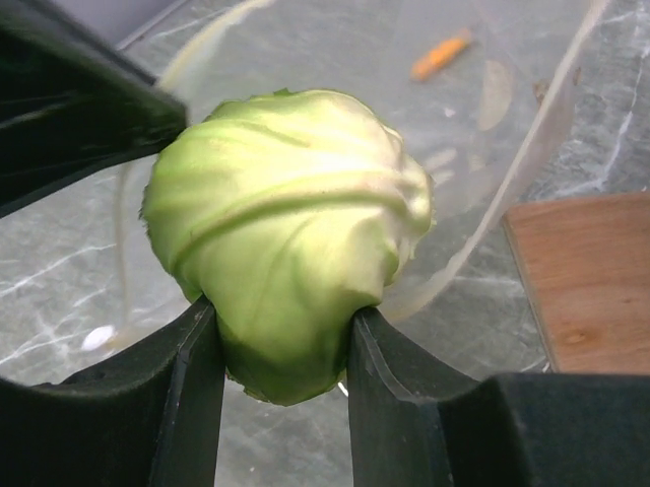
Q1. Camera distance of the point at (466, 116)?
[A] 0.74 m [B] 0.43 m
A1. [B]

Q2. Compare the depth of the point at (62, 143) and the point at (402, 350); which is closer to the camera?
[A] the point at (402, 350) [B] the point at (62, 143)
A2. [A]

Q3. Report the depth value at the point at (399, 157).
[A] 0.05 m [B] 0.03 m [C] 0.12 m [D] 0.08 m
A3. [C]

Q4. Estimate how far from the lens the point at (503, 40) is.
[A] 0.69 m [B] 0.47 m
A4. [B]

